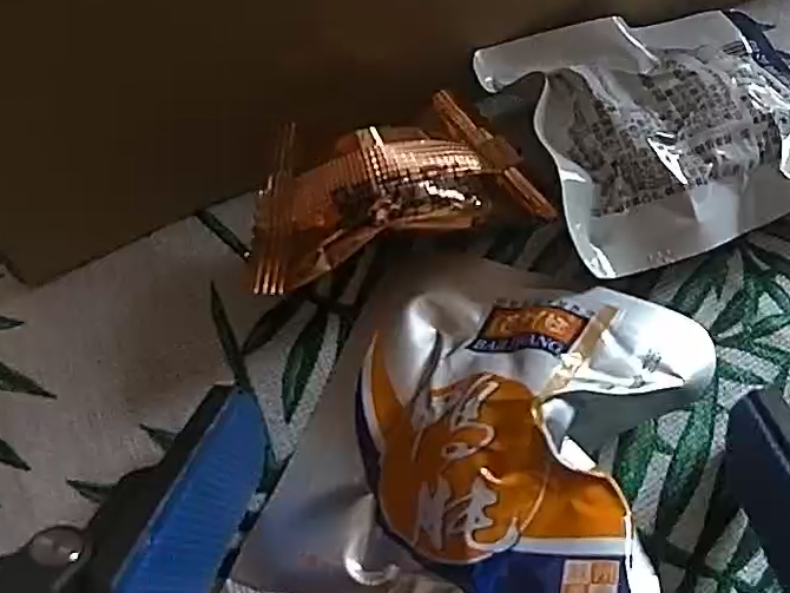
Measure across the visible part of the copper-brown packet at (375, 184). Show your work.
True span ≈ 5.1 cm
Edge pixels: (255, 218), (513, 146)
Span in the image = √((513 - 255)² + (218 - 146)²) = 268 px
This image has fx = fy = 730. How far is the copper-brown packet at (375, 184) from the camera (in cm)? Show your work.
Distance from the camera = focal length · true span / span in the image = 730 · 5.1 / 268 = 13.9 cm
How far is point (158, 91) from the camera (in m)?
0.116
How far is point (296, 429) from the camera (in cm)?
11.8
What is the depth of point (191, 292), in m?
0.134
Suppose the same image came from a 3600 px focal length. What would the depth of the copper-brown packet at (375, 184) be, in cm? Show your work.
Distance from the camera = focal length · true span / span in the image = 3600 · 5.1 / 268 = 68.5 cm
